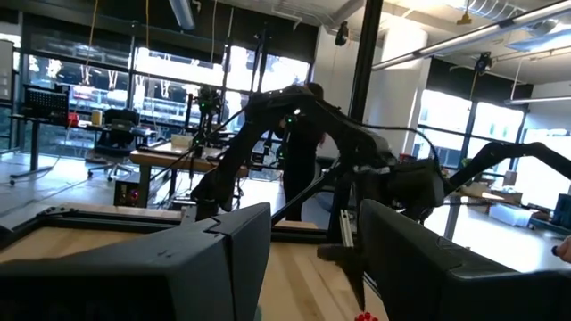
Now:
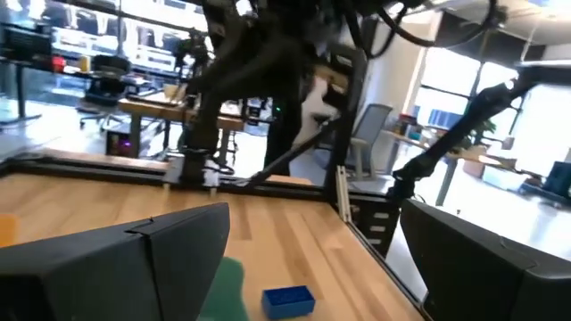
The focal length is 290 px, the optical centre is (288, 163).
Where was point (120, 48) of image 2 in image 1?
[130, 101]
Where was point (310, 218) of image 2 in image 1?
[317, 261]
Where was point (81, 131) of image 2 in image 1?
[89, 181]
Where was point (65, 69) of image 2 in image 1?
[79, 124]
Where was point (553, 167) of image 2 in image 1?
[559, 200]
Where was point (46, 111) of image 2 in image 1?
[57, 163]
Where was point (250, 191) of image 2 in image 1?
hidden
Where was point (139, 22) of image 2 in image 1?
[148, 78]
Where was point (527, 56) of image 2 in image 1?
[516, 95]
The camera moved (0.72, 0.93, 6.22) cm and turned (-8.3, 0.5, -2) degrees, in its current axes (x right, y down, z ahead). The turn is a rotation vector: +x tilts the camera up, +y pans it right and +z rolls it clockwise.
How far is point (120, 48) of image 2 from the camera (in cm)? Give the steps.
Same point in image 1: (130, 101)
Lens distortion: small
Without the rotation = (130, 101) rotated by (8.3, -0.5, 2) degrees = (123, 49)
Parallax in x = 123 - 120 = 3 px, too small to triangulate
Depth ~ 375.6 cm
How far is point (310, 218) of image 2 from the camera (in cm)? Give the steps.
Same point in image 1: (317, 261)
Lens distortion: small
Without the rotation = (317, 261) rotated by (8.3, -0.5, 2) degrees = (311, 217)
Parallax in x = 311 - 310 = 1 px, too small to triangulate
Depth ~ 67.7 cm
